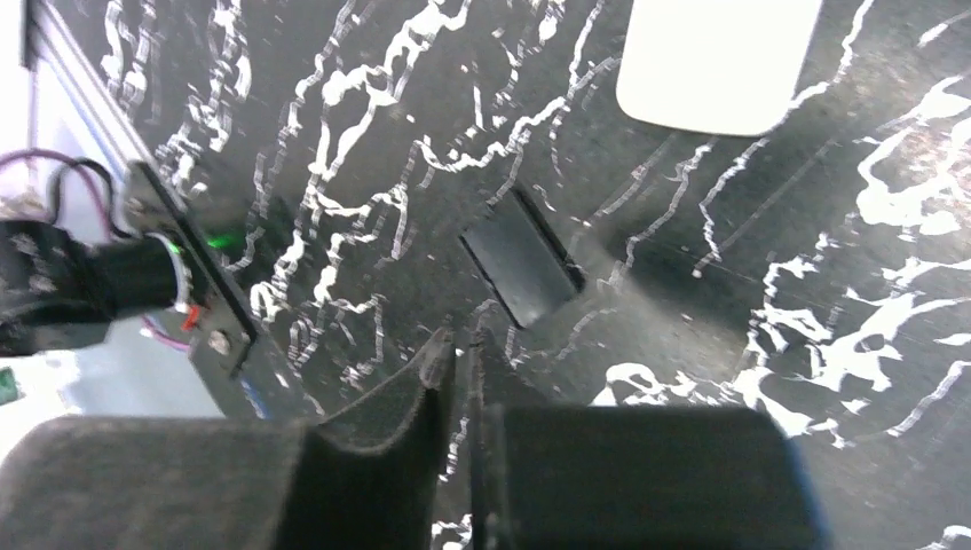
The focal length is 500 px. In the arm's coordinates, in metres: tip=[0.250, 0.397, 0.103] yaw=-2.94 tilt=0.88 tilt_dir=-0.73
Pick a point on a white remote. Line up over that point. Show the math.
White remote: pixel (712, 50)
Where the gripper would land: (578, 288)
Gap right in the image ≈ 0.051 m
Gap up in the image ≈ 0.086 m
Image right, in the arm's axes = (cos(yaw), sin(yaw)) = (cos(-2.94), sin(-2.94)) = (-0.980, -0.200)
Image up, in the arm's axes = (-sin(yaw), cos(yaw)) = (0.200, -0.980)
Move = gap right * image right + gap up * image up = 0.051 * (-0.980, -0.200) + 0.086 * (0.200, -0.980) = (-0.033, -0.094) m
Goal = tip + move = (0.250, 0.397) + (-0.033, -0.094) = (0.217, 0.303) m
Distance to move = sqrt((-0.033)^2 + (-0.094)^2) = 0.100 m
Already lined up (within 0.02 m)? 0.100 >= 0.02, so no
